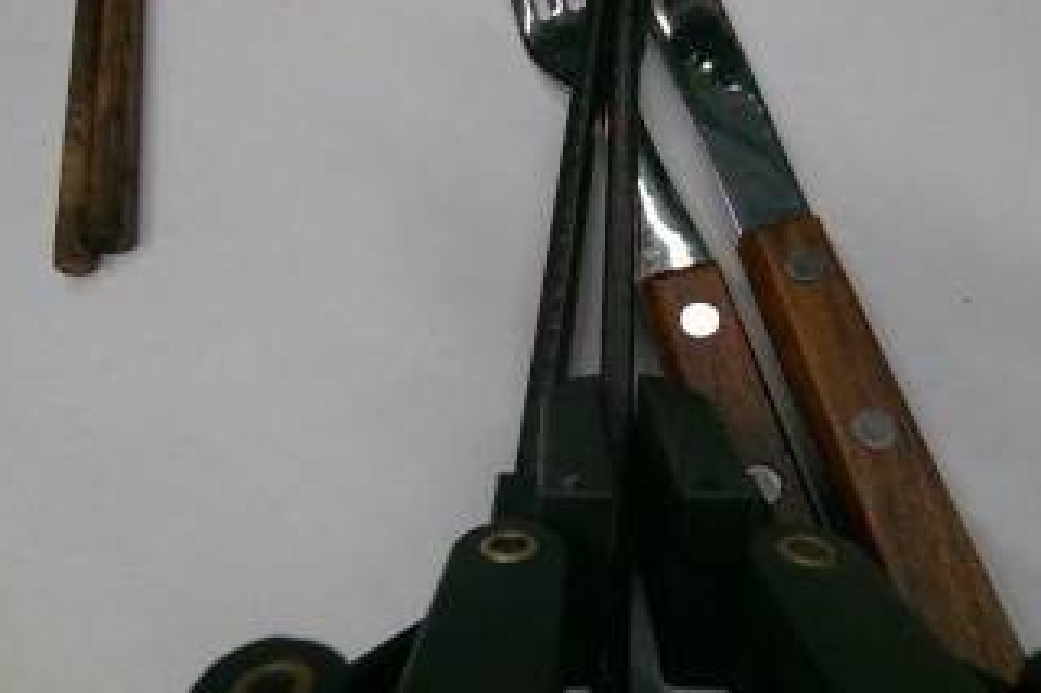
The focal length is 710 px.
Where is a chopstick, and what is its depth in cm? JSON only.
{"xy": [99, 183], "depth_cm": 13.8}
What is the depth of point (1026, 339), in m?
0.110
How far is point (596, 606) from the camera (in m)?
0.070
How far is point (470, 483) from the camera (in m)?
0.113
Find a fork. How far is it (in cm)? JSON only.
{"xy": [707, 356], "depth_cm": 10.7}
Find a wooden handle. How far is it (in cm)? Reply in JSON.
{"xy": [909, 531], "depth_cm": 9.4}
